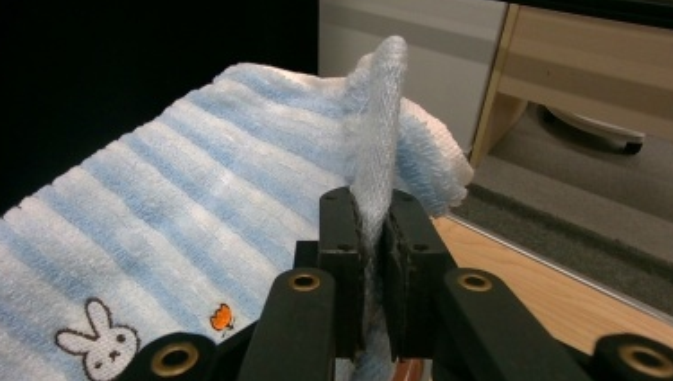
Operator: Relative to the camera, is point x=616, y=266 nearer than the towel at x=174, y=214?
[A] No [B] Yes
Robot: A
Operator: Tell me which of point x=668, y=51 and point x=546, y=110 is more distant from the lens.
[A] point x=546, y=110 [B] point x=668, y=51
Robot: A
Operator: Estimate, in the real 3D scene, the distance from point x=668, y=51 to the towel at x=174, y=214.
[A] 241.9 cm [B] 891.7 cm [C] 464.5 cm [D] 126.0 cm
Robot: D
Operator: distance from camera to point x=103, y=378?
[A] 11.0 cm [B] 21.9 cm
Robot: A
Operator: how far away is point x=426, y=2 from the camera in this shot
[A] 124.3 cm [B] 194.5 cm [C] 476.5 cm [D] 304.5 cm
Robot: A
